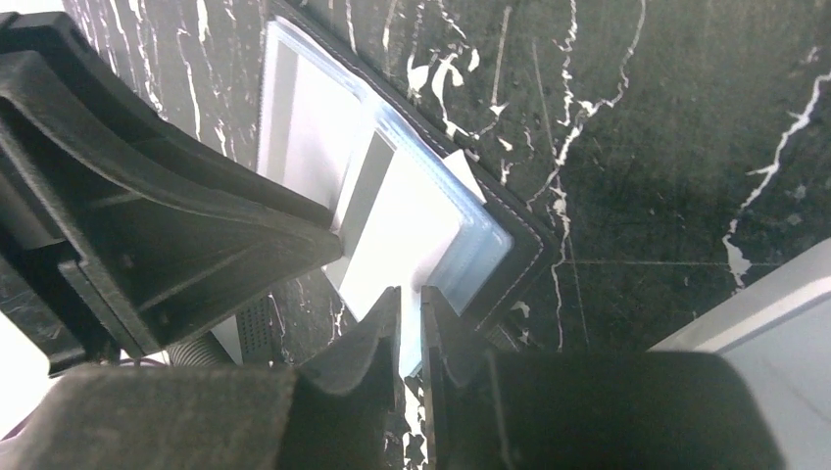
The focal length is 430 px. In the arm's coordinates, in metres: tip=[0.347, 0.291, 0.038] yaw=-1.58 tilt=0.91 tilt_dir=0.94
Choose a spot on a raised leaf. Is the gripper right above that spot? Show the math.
Raised leaf: at (402, 230)
Going straight down, the gripper lands at: (452, 273)
Offset right in the picture ≈ -0.018 m
Offset up in the picture ≈ 0.015 m
Picture right, in the arm's axes = (cos(yaw), sin(yaw)) = (cos(-1.58), sin(-1.58)) = (-0.009, -1.000)
Picture up, in the arm's axes = (-sin(yaw), cos(yaw)) = (1.000, -0.009)
Move = offset right × picture right + offset up × picture up = -0.018 × (-0.009, -1.000) + 0.015 × (1.000, -0.009) = (0.015, 0.018) m
Goal = tip + move = (0.347, 0.291) + (0.015, 0.018) = (0.362, 0.309) m
Distance to move = √(0.015² + 0.018²) = 0.023 m
Lined up (within 0.02 m)? 0.023 ≥ 0.02, so no
